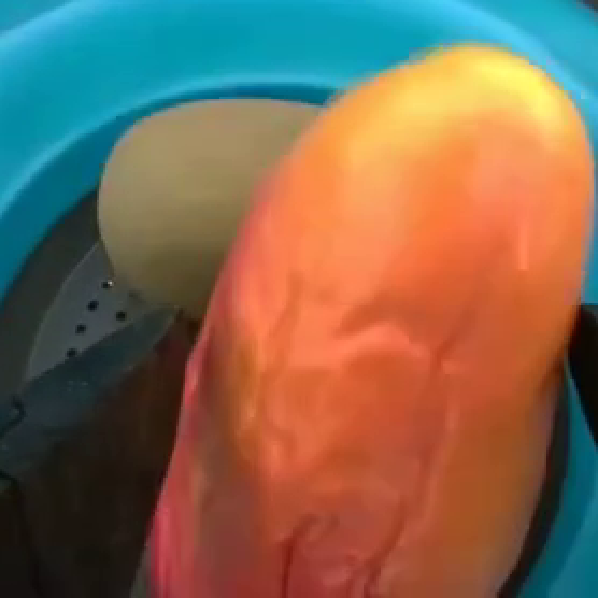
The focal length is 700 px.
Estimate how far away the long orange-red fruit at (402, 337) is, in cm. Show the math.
Physical size ~ 5.1 cm
Endpoints: (212, 301), (558, 368)
Size in pixels = sqrt((558 - 212)**2 + (368 - 301)**2) = 352 px
Depth = focal length * physical size / size in pixels = 700 * 5.1 / 352 = 10.1 cm
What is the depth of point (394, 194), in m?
0.094
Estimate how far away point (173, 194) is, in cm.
13.5
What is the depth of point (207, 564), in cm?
10.0
